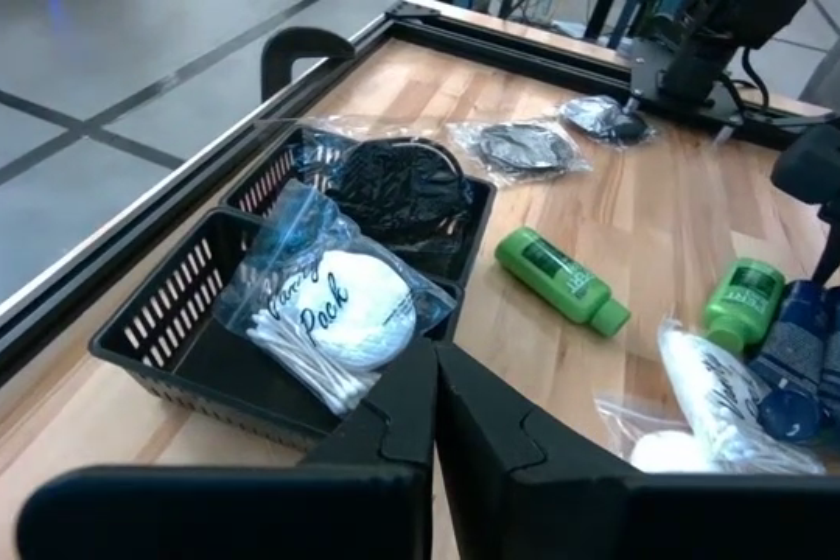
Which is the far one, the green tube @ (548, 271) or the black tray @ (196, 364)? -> The green tube.
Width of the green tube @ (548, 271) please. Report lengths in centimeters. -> 3.3 centimeters.
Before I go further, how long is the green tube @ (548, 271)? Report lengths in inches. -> 3.9 inches.
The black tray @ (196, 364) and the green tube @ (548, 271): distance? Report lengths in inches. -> 9.4 inches.
